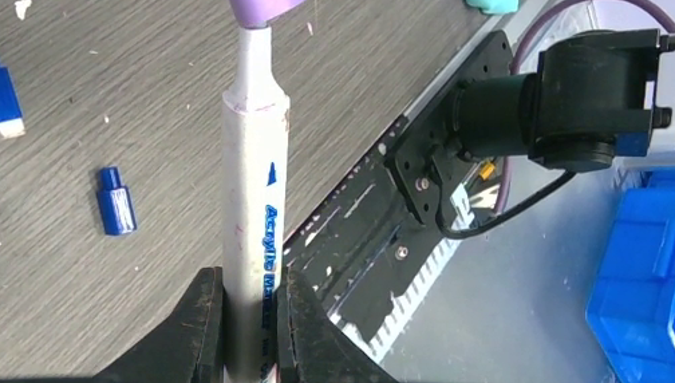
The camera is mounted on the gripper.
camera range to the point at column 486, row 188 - 534 mm
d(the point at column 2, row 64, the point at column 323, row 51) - 208 mm
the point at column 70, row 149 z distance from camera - 263 mm
